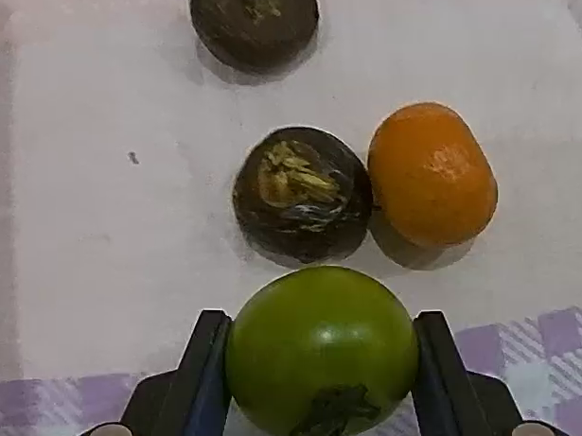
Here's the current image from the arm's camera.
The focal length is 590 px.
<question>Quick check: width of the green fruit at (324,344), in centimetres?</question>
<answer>3.6</answer>
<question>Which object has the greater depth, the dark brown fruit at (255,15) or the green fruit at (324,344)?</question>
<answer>dark brown fruit</answer>
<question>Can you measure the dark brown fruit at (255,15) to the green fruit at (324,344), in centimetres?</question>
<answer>10.5</answer>
